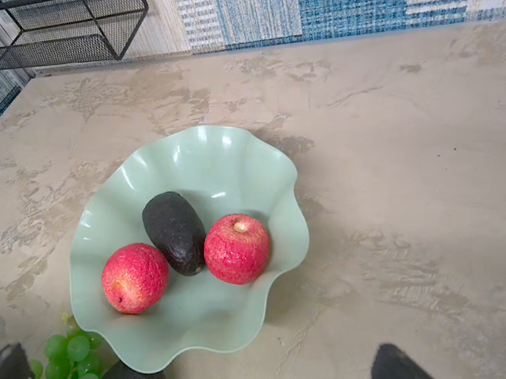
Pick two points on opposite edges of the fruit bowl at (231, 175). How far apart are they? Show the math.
Real size ≈ 21.4 cm
Edge pixels: (119, 356), (253, 136)
Size in pixels = √((253 - 119)² + (356 - 136)²) = 258 px
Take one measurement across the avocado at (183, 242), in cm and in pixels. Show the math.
Real size ≈ 8.4 cm
Edge pixels: (154, 197), (201, 269)
Size in pixels = √((201 - 154)² + (269 - 197)²) = 86 px
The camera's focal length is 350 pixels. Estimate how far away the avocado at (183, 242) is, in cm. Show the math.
Distance = focal length × real size / size in pixels = 350 × 8.4 / 86 = 34.2 cm
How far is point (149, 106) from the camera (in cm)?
56.5
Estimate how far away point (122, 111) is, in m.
0.58
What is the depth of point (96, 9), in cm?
62.9
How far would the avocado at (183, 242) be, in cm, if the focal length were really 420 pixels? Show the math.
Distance = focal length × real size / size in pixels = 420 × 8.4 / 86 = 41.0 cm
